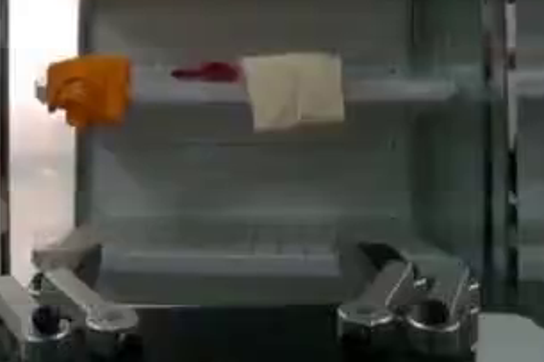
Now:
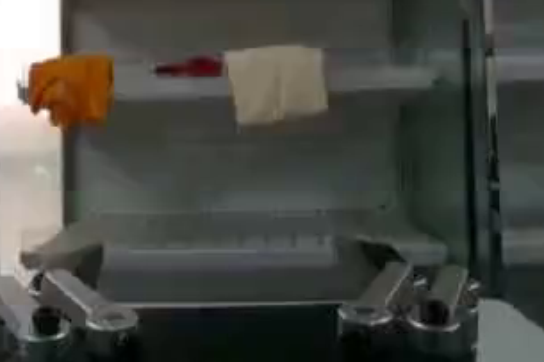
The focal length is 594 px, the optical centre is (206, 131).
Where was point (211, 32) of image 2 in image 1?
[229, 38]
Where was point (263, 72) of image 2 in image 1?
[281, 77]
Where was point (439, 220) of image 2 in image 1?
[454, 234]
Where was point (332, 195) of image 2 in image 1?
[345, 204]
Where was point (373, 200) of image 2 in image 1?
[386, 211]
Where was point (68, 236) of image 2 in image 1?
[80, 236]
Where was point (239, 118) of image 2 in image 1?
[256, 123]
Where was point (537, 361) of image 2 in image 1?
out of view
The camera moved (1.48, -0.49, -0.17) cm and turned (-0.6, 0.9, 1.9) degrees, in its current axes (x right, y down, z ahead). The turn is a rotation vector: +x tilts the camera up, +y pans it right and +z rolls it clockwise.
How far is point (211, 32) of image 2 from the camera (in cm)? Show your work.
In image 1: (229, 38)
Lens distortion: small
Corrected for the turn = (229, 38) rotated by (0.6, -0.9, -1.9) degrees = (216, 31)
Parallax in x = 216 − 211 = 5 px, too small to triangulate
Depth by eye ≈ 163.4 cm
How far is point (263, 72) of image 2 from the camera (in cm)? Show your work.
In image 1: (281, 77)
Lens distortion: small
Corrected for the turn = (281, 77) rotated by (0.6, -0.9, -1.9) degrees = (270, 69)
Parallax in x = 270 − 263 = 7 px, too small to triangulate
Depth by eye ≈ 122.9 cm
